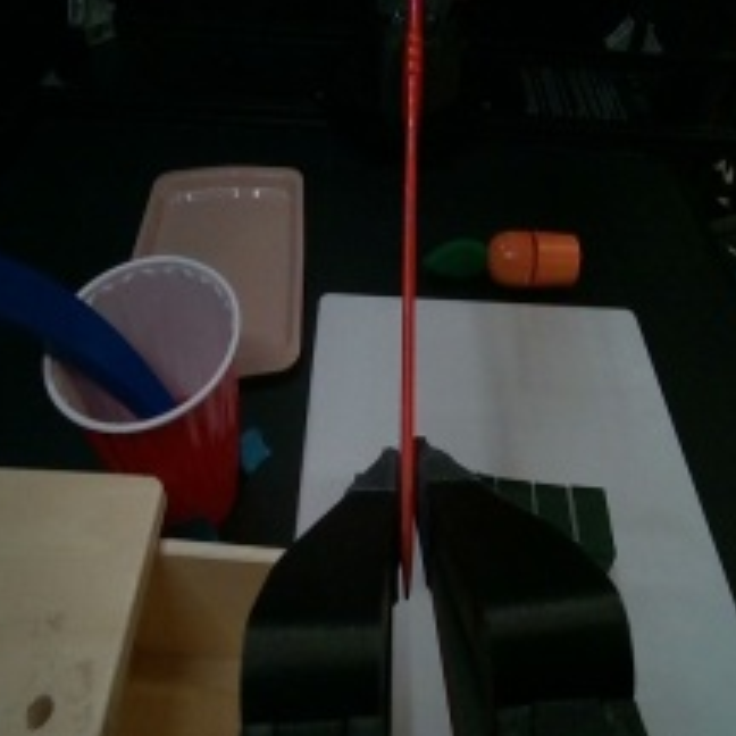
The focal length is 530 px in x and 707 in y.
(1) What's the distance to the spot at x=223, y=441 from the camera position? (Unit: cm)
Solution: 28.0 cm.
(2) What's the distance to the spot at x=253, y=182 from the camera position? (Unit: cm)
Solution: 49.4 cm.
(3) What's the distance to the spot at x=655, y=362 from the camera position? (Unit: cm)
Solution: 38.9 cm.
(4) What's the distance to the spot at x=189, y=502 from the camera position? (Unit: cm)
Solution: 28.8 cm.
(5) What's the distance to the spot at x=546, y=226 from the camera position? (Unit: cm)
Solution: 47.4 cm.
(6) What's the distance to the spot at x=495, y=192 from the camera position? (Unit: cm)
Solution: 49.9 cm.
